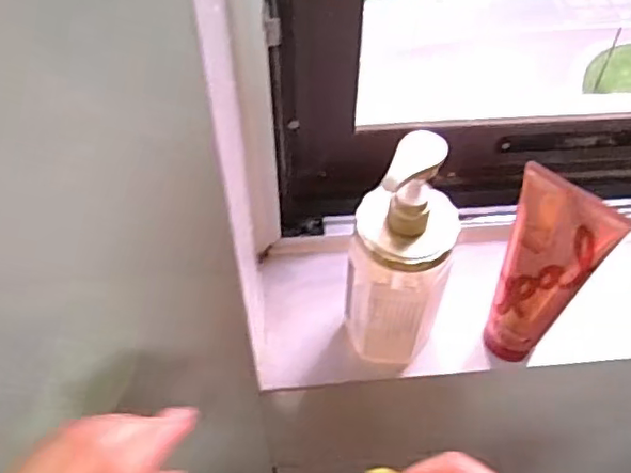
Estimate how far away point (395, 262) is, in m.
0.431
